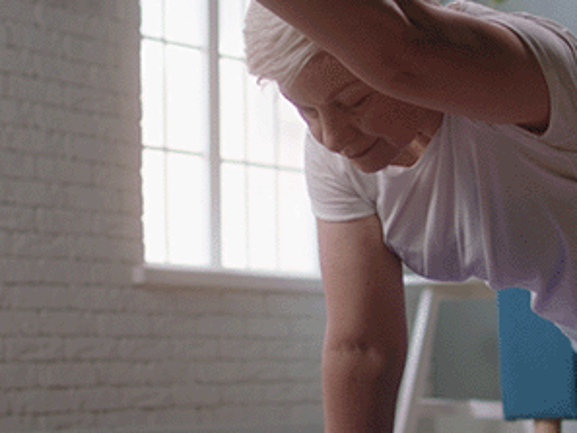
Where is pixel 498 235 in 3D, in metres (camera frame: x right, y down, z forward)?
(0.21, 0.02, 1.60)

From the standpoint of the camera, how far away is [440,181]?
159 centimetres

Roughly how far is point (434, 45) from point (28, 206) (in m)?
3.54

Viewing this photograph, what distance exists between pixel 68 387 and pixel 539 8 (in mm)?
2489

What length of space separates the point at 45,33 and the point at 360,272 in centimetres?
315

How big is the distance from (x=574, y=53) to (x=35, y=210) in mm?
3421

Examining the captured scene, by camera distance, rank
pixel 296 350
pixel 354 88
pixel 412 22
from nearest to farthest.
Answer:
pixel 412 22 → pixel 354 88 → pixel 296 350

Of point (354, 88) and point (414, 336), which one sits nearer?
point (354, 88)

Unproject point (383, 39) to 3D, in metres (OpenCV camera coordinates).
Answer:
(0.07, -0.13, 1.18)

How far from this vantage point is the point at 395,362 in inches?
69.4

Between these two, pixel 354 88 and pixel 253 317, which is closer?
pixel 354 88

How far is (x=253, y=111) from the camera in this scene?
228 inches

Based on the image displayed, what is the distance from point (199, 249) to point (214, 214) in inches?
5.6

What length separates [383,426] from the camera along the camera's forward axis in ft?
5.74

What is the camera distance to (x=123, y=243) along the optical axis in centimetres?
496

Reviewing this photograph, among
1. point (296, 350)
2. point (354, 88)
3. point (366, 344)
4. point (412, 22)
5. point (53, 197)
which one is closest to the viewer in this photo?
point (412, 22)

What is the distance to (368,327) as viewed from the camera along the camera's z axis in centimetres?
175

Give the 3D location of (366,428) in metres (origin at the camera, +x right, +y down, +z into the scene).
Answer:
(0.09, 0.23, 1.73)

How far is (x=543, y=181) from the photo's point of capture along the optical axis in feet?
5.07

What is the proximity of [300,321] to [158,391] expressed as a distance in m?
0.80

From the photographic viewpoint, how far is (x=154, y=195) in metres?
5.29

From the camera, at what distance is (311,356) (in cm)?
568
